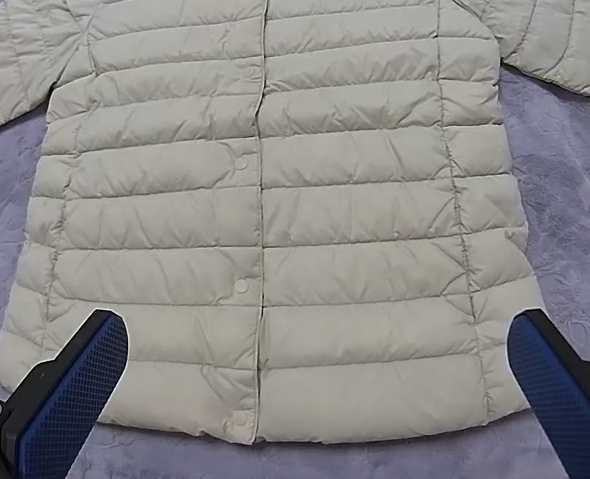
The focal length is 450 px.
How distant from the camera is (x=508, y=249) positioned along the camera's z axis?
29.9cm

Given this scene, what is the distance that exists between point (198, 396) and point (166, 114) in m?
0.219

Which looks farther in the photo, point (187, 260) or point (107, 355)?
point (187, 260)

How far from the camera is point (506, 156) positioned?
31.6 centimetres

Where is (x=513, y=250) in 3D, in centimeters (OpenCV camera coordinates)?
(15.7, 1.1, 29.9)

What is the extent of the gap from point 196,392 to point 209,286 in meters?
0.075

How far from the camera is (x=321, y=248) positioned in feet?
1.030

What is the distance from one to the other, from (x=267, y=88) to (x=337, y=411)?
25.0 cm

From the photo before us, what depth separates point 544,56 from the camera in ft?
1.081

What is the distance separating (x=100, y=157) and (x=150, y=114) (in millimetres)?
57

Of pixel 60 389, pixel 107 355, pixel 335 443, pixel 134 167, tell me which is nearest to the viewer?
pixel 60 389

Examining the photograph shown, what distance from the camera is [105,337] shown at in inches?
4.34

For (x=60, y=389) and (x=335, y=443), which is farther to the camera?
(x=335, y=443)

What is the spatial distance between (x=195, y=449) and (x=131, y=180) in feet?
0.694

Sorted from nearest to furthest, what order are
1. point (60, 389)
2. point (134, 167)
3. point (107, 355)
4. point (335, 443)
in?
point (60, 389) → point (107, 355) → point (335, 443) → point (134, 167)

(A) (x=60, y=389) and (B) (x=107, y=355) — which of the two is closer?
(A) (x=60, y=389)

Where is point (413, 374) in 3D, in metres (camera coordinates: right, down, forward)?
(0.076, 0.090, 0.280)

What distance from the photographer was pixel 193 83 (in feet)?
1.164

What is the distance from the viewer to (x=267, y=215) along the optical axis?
0.323 meters

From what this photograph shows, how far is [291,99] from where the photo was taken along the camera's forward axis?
0.340m

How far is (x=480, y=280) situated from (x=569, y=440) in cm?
22.8

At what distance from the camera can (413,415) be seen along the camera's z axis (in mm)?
270

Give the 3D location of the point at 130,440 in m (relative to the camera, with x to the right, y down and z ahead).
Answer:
(-0.126, 0.157, 0.307)
